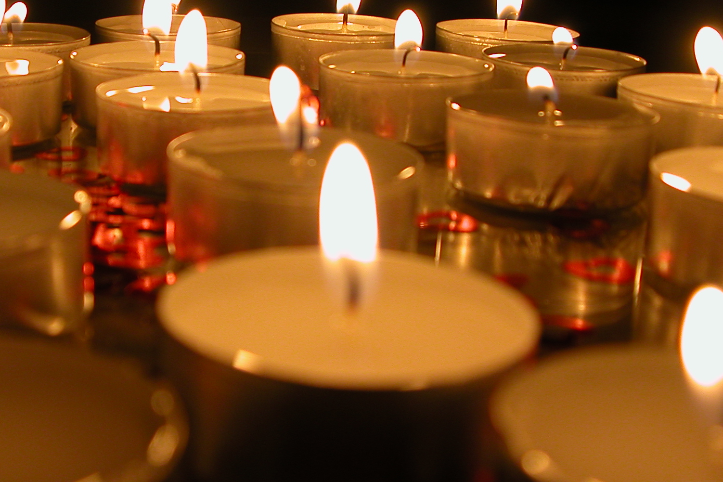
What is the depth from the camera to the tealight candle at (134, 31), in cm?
32.8
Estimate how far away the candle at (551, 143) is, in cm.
22.9
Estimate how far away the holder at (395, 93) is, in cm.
27.4
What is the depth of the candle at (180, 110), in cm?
25.1
